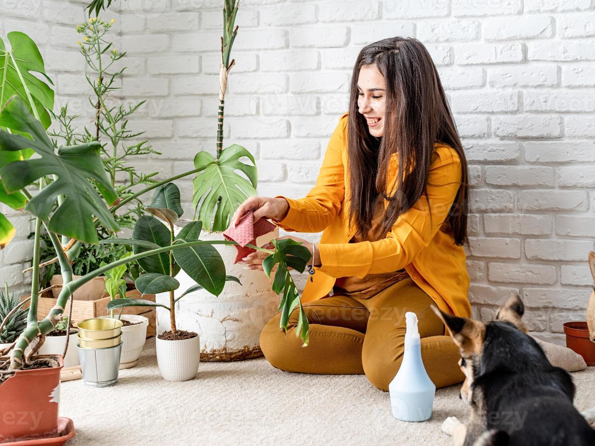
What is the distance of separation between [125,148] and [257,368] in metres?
1.22

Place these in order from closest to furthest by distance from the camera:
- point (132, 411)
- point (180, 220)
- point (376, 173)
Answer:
point (132, 411), point (376, 173), point (180, 220)

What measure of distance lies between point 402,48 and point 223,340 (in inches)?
48.6

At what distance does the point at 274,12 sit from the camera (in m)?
2.59

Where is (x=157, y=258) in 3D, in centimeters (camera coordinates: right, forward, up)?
(-48, 209, -12)

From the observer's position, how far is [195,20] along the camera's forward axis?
271 cm

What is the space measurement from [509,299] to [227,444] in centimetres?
82

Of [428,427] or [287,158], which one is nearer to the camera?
[428,427]

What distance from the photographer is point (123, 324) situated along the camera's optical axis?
2.26m

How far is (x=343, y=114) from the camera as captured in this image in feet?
8.28

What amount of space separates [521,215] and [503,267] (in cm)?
22

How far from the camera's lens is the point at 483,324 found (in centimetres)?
122

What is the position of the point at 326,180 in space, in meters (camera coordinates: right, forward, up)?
(0.11, 2.35, 0.16)

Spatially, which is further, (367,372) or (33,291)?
(367,372)

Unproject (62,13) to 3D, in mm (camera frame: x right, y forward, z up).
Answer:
(-995, 2597, 885)

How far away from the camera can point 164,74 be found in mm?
2777

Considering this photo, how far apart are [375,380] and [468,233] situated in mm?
775

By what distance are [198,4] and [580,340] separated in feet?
6.80

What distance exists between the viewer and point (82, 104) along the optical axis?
2.71 meters

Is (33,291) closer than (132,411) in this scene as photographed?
Yes

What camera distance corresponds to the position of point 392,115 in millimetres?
2049

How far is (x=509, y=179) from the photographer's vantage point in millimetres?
2374

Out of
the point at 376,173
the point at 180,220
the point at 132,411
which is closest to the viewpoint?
the point at 132,411
